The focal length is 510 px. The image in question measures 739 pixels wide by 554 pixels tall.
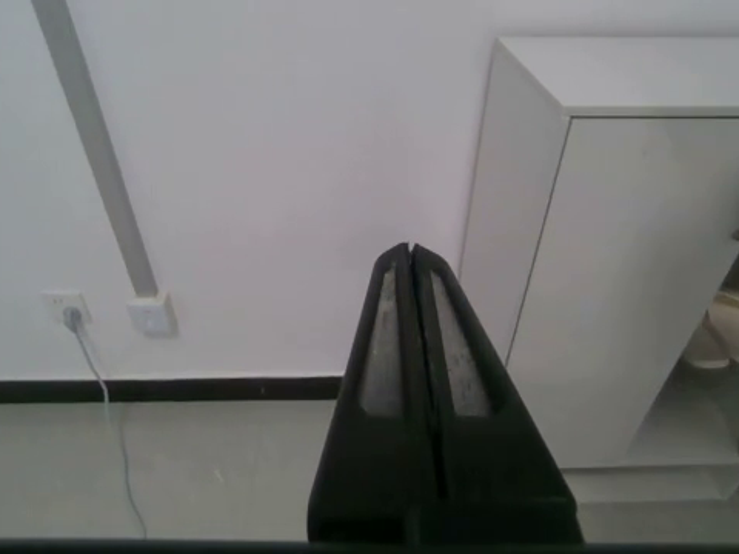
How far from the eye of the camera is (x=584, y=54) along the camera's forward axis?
554 millimetres

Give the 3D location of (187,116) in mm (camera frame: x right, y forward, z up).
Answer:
(-248, 687, 218)

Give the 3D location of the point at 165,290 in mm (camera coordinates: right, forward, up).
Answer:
(-354, 873, -23)

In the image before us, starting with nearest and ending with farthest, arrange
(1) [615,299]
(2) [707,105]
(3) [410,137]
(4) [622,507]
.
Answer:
(2) [707,105], (1) [615,299], (3) [410,137], (4) [622,507]

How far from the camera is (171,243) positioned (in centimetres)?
81.4

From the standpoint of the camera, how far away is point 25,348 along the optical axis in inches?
37.63

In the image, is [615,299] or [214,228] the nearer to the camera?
[615,299]

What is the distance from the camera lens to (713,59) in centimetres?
53.9

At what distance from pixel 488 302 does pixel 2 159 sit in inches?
28.18

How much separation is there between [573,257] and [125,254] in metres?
0.659

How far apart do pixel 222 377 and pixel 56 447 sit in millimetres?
343

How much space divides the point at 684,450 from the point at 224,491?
2.663 ft

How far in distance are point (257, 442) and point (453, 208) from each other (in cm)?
59.0

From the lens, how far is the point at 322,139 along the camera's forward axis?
71.6 centimetres

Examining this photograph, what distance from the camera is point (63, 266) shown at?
839 millimetres

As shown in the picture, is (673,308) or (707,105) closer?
(707,105)

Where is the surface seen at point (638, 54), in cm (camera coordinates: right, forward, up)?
(29.4, 55.5, 24.4)

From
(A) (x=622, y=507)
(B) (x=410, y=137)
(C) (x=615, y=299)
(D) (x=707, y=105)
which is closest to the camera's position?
(D) (x=707, y=105)

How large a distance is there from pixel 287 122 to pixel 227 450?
0.637 metres

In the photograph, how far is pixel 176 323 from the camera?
92.4 centimetres

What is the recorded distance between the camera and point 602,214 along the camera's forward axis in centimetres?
49.1

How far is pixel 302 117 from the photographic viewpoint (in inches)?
27.37

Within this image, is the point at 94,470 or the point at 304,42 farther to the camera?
the point at 94,470
